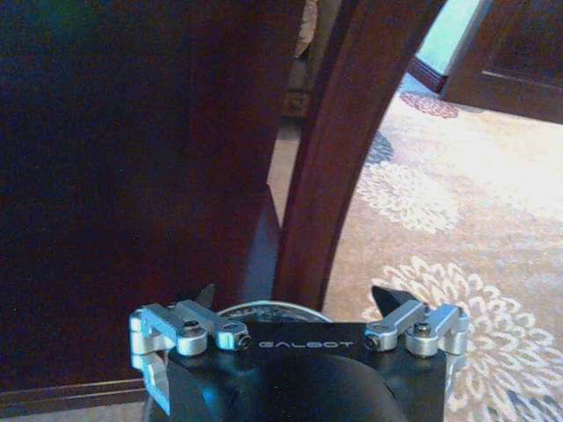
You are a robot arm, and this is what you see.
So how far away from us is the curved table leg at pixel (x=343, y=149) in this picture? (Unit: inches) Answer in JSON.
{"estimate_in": 13.9}

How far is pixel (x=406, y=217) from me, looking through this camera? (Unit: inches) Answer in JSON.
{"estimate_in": 39.7}

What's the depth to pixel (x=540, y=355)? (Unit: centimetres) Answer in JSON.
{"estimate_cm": 72.9}

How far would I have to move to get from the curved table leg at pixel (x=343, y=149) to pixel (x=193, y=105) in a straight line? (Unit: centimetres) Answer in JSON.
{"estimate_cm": 40.8}

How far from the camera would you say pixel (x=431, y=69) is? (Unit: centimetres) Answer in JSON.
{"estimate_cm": 191.3}

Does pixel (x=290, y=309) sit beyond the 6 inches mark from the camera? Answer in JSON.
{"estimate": true}

